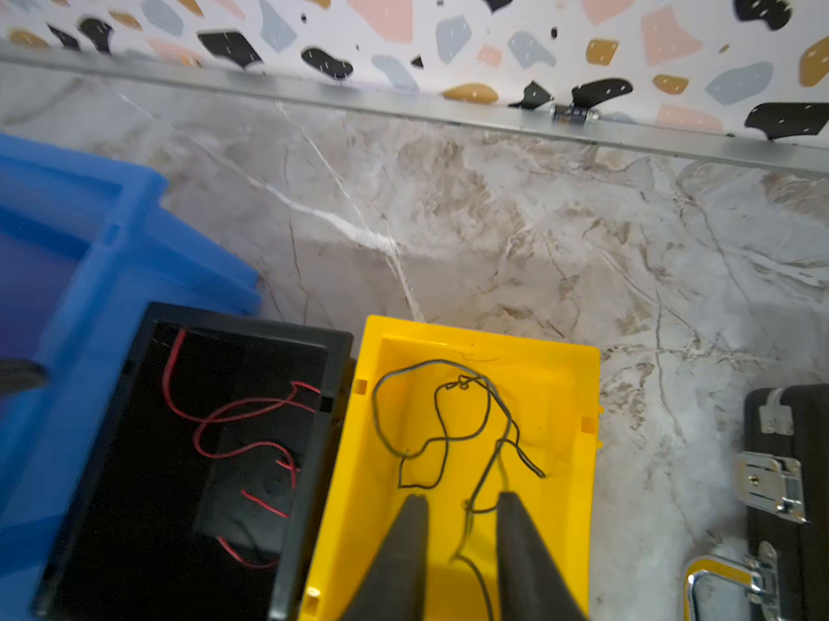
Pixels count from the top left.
Quick one: gripper-relative move to the black bin near (x=141, y=566), all three components, in meters?
left 0.185, down 0.124, forward 0.054

The distance from the gripper fingertips to the blue bin near (x=47, y=257) is what, in meters?
0.351

